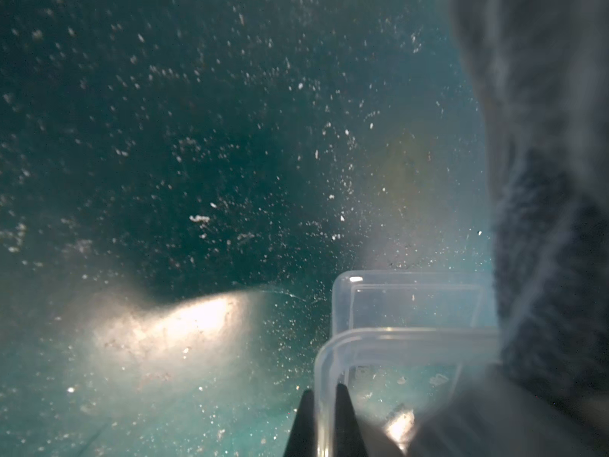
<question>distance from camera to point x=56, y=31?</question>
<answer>79 millimeters</answer>
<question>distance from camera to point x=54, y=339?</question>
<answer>98 millimeters</answer>
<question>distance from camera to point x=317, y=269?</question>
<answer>135 millimeters</answer>
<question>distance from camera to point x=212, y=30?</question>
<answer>92 millimeters</answer>
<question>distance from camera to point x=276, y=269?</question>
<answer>126 millimeters</answer>
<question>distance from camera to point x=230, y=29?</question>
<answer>94 millimeters</answer>
